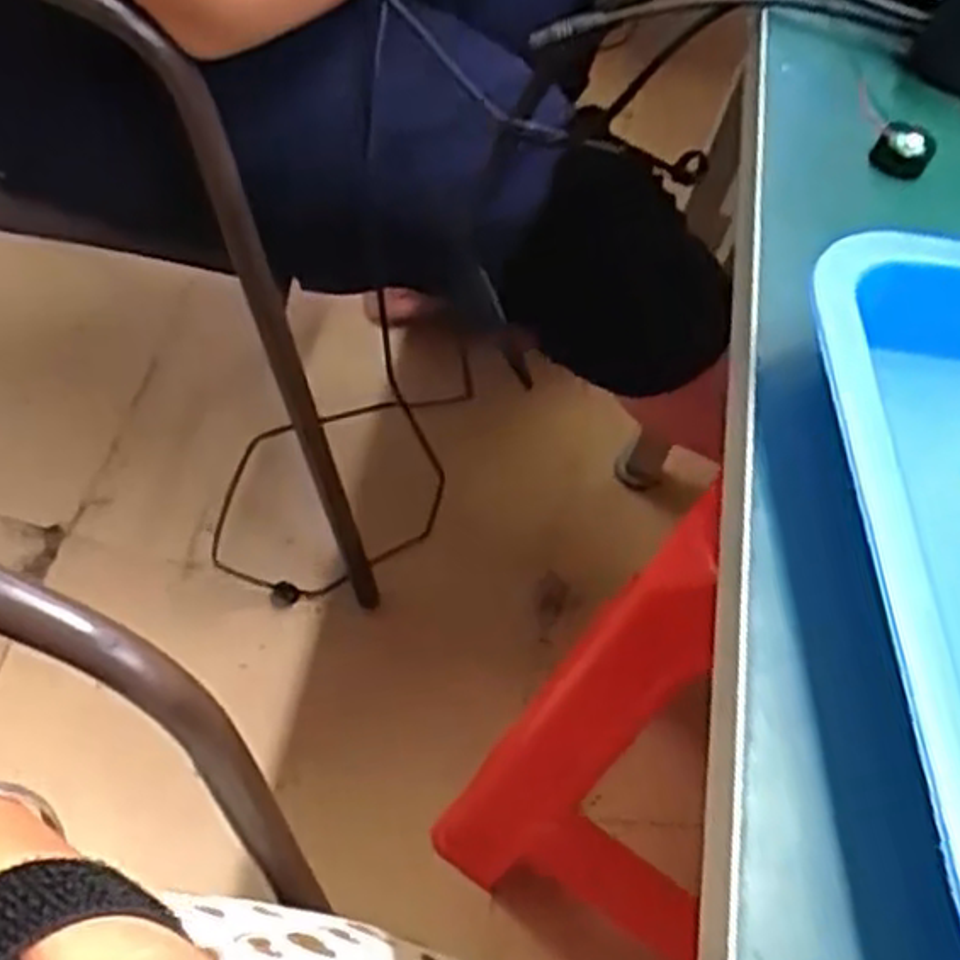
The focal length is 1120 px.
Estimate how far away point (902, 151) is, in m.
0.423
